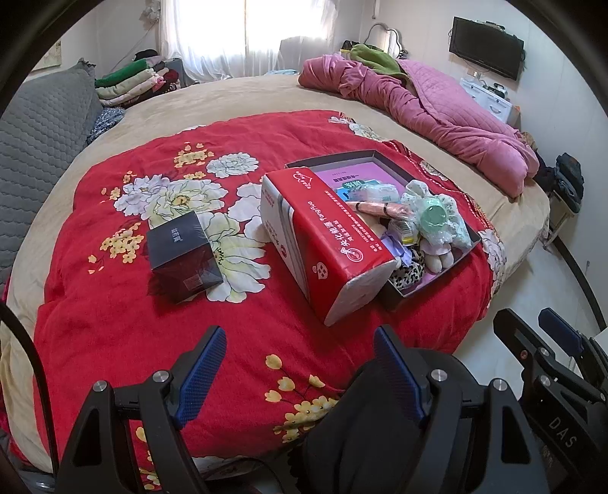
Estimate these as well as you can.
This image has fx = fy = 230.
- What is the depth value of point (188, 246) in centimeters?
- 23.4 centimeters
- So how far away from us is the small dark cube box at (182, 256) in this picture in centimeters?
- 22.7 centimeters
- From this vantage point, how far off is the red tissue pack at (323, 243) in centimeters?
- 21.2 centimeters
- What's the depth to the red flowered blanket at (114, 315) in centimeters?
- 22.9 centimeters
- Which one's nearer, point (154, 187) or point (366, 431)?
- point (366, 431)
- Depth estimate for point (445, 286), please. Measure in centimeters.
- 29.2 centimeters
